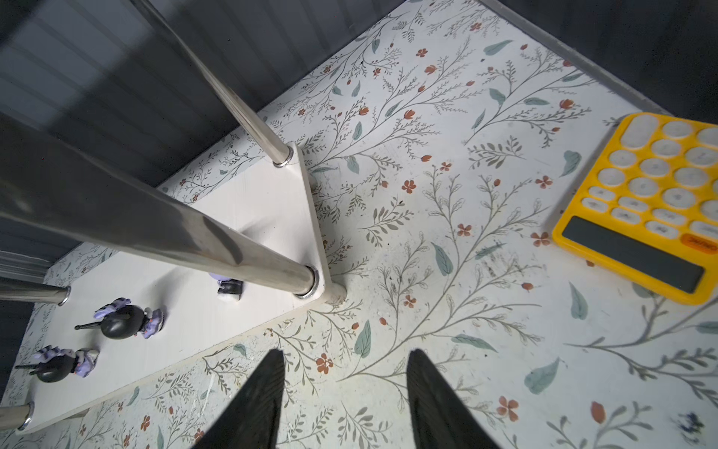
(1) In the wrist view, how should the gripper be shifted to sit in line with the yellow calculator at <639, 219>? I need it in millimetres. Reply in plain English.
Solution: 221 mm to the right and 3 mm up in the gripper's own frame.
(2) Along the direction of approach, how far does the yellow calculator at <639, 219> lie ahead of the tips? I need it in millimetres. Tell me briefly.
Solution: That'd be 103 mm.
